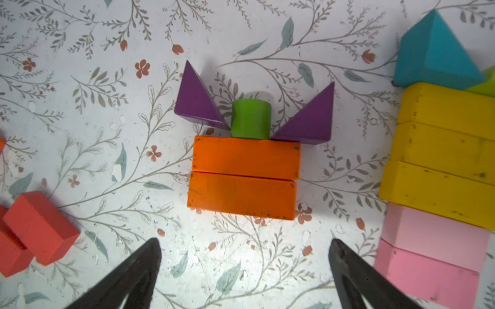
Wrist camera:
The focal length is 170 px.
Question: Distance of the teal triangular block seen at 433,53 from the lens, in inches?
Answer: Approx. 4.7 in

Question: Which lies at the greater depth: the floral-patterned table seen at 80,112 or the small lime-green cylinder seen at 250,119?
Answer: The floral-patterned table

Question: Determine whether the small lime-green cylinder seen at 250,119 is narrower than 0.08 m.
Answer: Yes

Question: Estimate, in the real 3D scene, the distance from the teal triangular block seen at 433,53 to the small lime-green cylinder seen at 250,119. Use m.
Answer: Approx. 0.134 m

